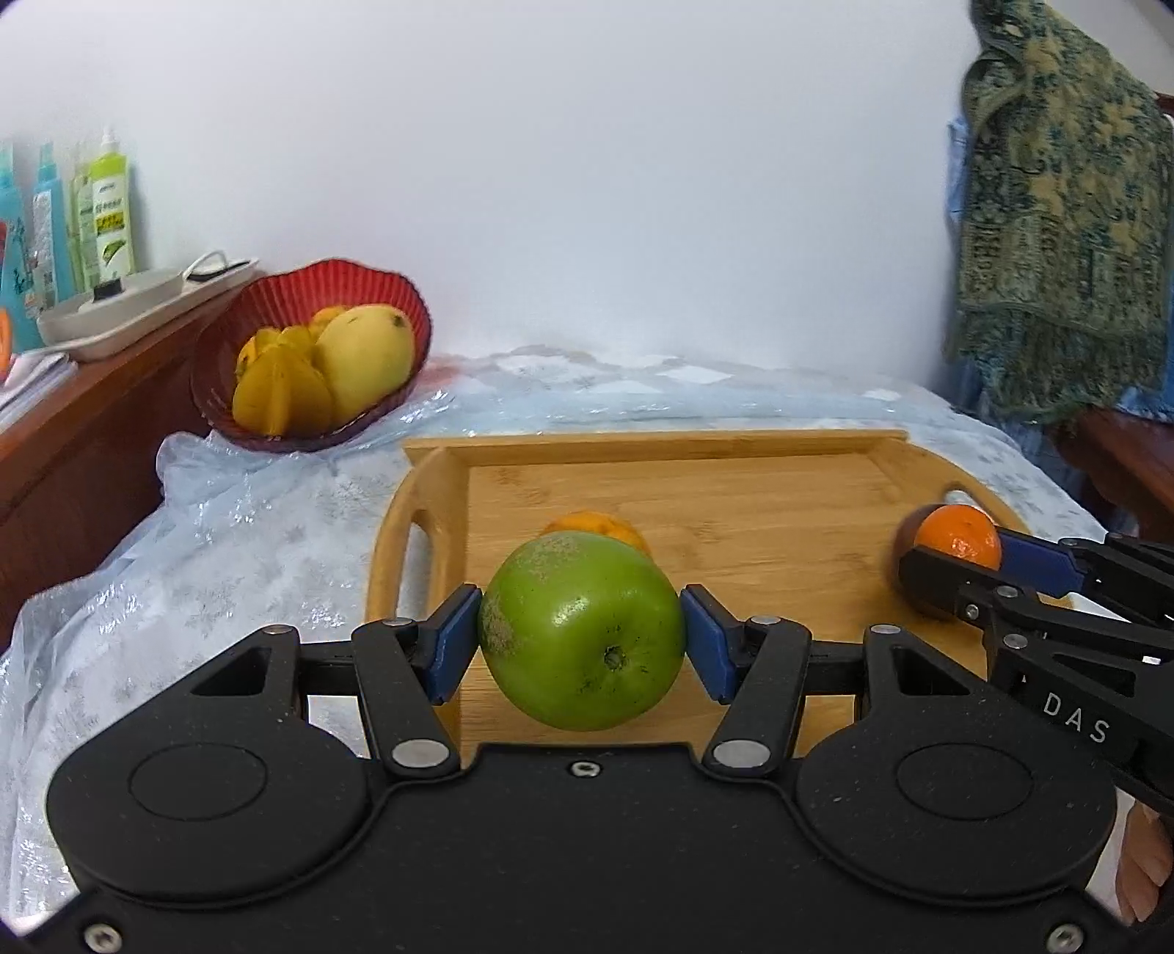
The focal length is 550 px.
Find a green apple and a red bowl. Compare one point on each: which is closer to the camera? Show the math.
Green apple: at (580, 617), depth ≈ 12.1 cm
Red bowl: at (287, 299), depth ≈ 45.8 cm
Compare the depths: 12.1 < 45.8
Answer: green apple
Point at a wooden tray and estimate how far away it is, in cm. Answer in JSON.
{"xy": [784, 521], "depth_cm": 31.2}
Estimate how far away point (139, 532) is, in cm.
28.3
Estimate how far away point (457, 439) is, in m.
0.343
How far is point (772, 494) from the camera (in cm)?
33.5
